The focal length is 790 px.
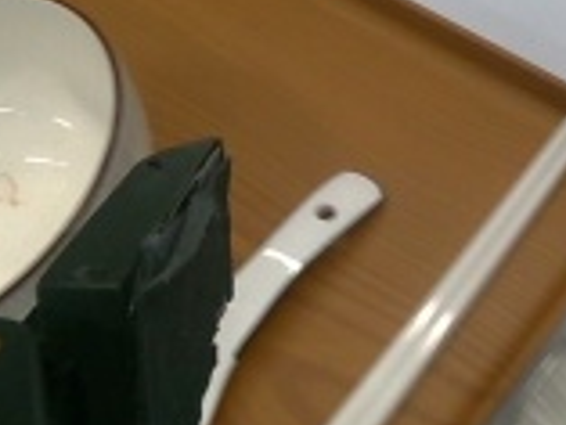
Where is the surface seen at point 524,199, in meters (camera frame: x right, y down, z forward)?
(0.073, -0.004, 0.230)

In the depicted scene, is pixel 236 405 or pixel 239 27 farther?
pixel 239 27

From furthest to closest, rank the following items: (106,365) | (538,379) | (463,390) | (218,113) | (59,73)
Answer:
(218,113) > (59,73) > (463,390) > (538,379) > (106,365)

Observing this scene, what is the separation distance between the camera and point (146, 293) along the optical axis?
73 mm

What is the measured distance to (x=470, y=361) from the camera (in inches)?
8.49

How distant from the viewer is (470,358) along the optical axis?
8.50 inches

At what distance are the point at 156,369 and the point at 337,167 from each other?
0.611 ft

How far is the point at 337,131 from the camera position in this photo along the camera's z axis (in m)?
0.264

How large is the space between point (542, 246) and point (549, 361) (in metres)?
0.052

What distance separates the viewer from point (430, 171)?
0.247 meters

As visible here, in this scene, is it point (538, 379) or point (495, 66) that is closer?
point (538, 379)

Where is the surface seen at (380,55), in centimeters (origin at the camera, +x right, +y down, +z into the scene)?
(3.5, -5.6, 27.5)

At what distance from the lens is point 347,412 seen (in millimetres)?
215

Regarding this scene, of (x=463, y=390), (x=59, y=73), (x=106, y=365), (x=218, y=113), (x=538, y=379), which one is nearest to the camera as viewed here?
(x=106, y=365)

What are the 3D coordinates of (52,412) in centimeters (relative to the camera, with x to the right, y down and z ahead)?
(-1.8, 1.6, 6.7)

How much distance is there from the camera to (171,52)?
11.85 inches

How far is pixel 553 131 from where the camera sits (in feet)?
0.790

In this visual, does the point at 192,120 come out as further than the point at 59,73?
Yes

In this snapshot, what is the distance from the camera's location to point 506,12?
0.274 meters

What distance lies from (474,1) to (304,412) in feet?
0.520

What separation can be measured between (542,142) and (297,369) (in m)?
0.103

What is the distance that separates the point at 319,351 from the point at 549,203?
0.082m

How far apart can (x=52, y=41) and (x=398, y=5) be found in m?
0.118
